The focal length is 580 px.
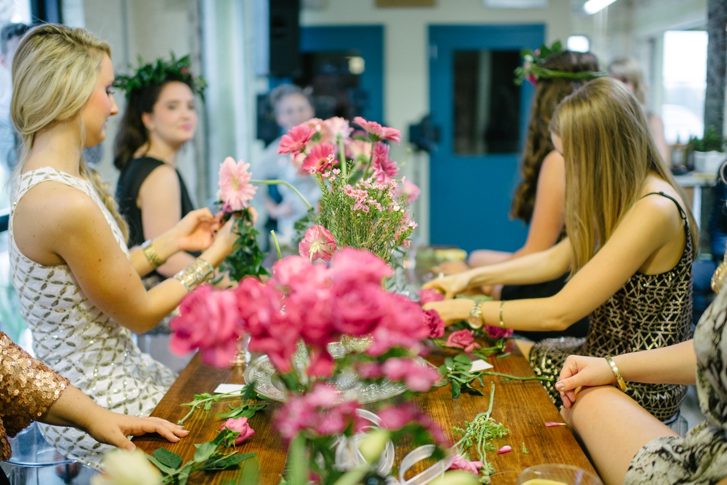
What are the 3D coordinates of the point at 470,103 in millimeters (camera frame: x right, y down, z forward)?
(1090, -1427, 5891)

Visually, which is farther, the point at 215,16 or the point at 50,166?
the point at 215,16

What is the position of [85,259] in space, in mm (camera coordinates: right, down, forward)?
(-653, 41, 1353)

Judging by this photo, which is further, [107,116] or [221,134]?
[221,134]

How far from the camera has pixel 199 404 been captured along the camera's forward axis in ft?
4.12

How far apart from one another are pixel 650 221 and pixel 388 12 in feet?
15.7

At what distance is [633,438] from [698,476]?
20 centimetres

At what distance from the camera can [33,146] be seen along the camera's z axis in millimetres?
1469

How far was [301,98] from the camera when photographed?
4.50 m

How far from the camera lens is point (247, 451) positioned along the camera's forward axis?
106 centimetres

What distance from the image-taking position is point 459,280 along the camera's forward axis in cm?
183

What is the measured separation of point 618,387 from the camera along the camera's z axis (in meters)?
1.30

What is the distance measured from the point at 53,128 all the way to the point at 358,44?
15.4ft

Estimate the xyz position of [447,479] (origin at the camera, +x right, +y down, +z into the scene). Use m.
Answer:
(0.09, 0.26, 0.63)

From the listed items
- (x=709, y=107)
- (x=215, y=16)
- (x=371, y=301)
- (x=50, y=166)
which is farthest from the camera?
(x=215, y=16)

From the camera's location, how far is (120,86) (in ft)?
8.61

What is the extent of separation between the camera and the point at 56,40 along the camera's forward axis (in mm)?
1463

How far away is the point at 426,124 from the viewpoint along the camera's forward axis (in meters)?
5.72

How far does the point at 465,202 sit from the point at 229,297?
214 inches

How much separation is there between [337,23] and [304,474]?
566cm

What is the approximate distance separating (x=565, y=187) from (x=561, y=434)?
838 mm

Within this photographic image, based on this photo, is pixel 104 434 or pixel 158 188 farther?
pixel 158 188

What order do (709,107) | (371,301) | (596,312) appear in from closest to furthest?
(371,301) < (596,312) < (709,107)
